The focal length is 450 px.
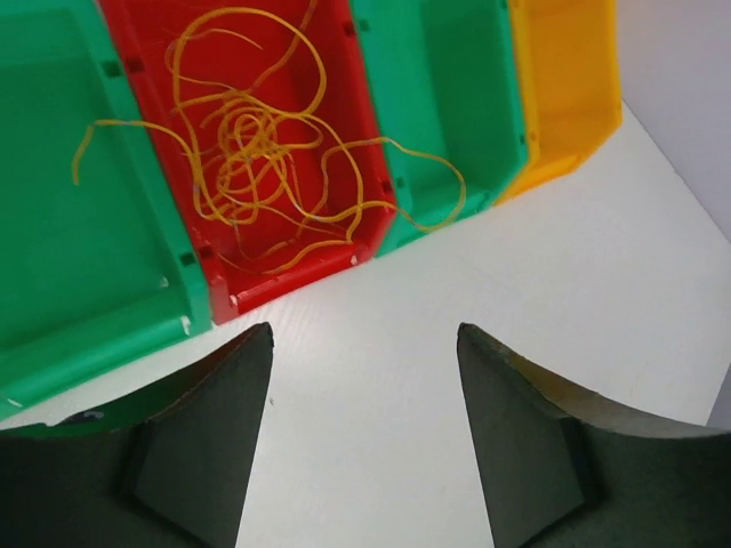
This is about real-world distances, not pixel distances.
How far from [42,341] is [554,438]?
27.9cm

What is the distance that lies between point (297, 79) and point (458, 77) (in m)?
0.126

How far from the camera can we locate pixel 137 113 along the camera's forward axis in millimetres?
199

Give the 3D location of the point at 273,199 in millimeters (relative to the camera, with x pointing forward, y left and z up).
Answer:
(306, 65, 56)

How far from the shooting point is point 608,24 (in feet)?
1.136

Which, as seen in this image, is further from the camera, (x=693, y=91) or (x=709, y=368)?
(x=709, y=368)

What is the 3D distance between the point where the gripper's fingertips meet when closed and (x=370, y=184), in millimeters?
145

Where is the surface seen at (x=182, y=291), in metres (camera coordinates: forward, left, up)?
(0.240, 0.100, -0.006)

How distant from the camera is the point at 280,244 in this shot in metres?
0.306

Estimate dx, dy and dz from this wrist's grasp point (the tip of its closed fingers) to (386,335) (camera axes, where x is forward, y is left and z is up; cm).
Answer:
(23.9, -1.7, -2.9)

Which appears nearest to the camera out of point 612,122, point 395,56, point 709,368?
point 395,56

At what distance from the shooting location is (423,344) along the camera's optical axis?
412 millimetres

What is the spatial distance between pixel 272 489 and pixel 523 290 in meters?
0.308

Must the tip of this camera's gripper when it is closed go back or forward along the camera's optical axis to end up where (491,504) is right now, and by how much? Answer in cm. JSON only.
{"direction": "back", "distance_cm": 4.0}

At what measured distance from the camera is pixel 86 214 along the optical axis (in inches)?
10.19

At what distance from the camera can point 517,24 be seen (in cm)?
30.0

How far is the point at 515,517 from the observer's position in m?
0.092

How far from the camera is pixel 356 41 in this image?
9.63 inches

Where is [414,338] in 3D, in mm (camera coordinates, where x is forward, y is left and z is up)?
(405, -41, -52)

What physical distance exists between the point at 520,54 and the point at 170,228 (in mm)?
256

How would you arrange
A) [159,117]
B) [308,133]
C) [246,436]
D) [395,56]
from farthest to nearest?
1. [395,56]
2. [308,133]
3. [159,117]
4. [246,436]

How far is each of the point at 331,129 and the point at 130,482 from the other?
0.248m

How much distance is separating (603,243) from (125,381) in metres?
0.510

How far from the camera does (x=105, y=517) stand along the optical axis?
0.061 metres

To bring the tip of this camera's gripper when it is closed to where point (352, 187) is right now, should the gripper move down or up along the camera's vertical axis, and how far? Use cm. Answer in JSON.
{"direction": "up", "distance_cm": 7.7}
